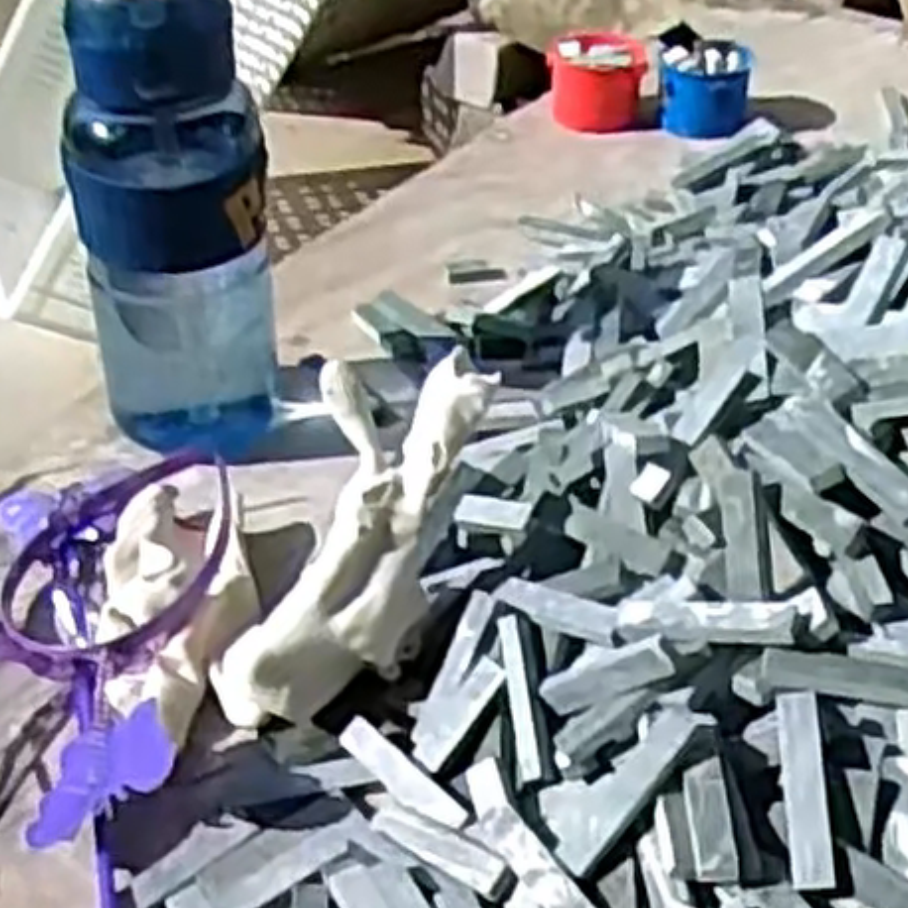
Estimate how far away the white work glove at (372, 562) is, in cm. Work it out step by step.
Edge pixels: (438, 360), (305, 725)
Physical size: about 14.8 cm
Size in the image = sqrt((438 - 305)^2 + (725 - 360)^2) = 388 px
Focal length: about 1410 px
Distance = focal length * physical size / size in the image = 1410 * 14.8 / 388 = 53.8 cm
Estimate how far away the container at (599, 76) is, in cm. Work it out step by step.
Edge pixels: (547, 65), (650, 65)
Physical size: about 6.9 cm
Size in the image = 650 - 547 = 103 px
Distance = focal length * physical size / size in the image = 1410 * 6.9 / 103 = 94.5 cm
